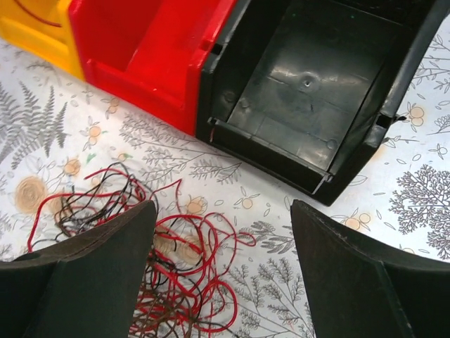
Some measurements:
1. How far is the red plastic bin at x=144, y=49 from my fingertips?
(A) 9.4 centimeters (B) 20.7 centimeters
B
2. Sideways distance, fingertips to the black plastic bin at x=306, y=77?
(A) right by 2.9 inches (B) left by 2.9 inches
A
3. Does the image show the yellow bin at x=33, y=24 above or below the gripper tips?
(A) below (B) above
B
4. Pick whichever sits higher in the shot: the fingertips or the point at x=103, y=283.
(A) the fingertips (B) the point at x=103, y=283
A
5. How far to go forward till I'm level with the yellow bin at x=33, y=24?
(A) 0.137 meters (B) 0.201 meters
B
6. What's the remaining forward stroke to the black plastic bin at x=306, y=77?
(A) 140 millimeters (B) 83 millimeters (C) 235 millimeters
A
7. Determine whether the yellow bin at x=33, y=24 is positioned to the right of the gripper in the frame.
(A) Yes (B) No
B
